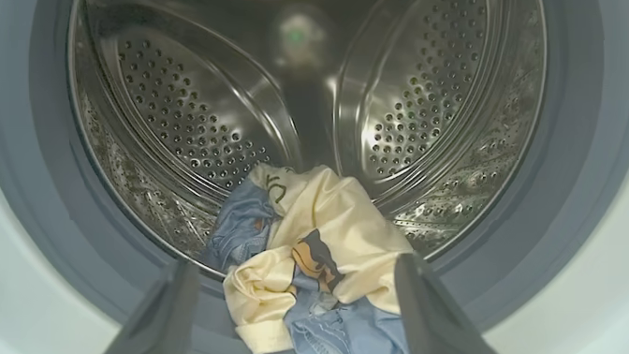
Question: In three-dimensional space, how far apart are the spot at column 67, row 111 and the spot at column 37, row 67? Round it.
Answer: roughly 5cm

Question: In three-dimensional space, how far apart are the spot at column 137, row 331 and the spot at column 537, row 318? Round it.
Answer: roughly 29cm

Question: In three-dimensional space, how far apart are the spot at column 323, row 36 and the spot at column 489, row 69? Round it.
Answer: roughly 21cm

